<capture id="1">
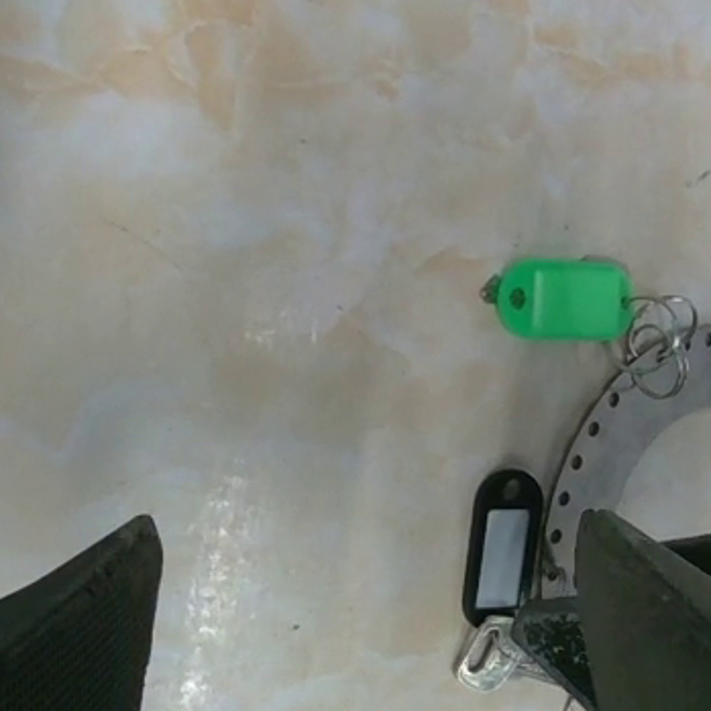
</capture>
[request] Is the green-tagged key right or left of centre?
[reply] Right.
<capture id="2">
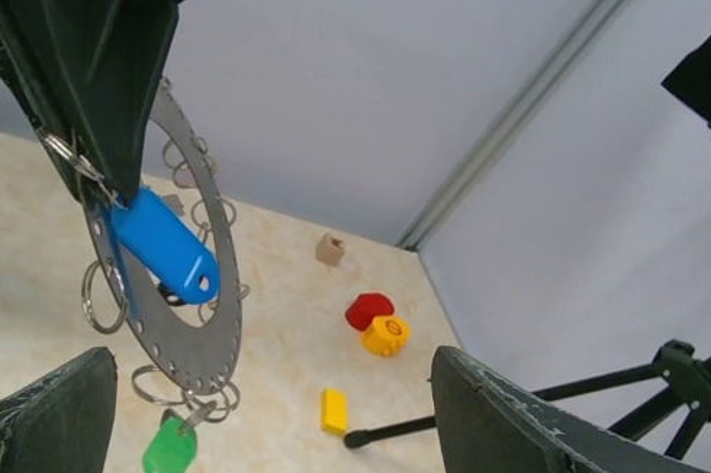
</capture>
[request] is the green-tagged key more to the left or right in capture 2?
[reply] Left.
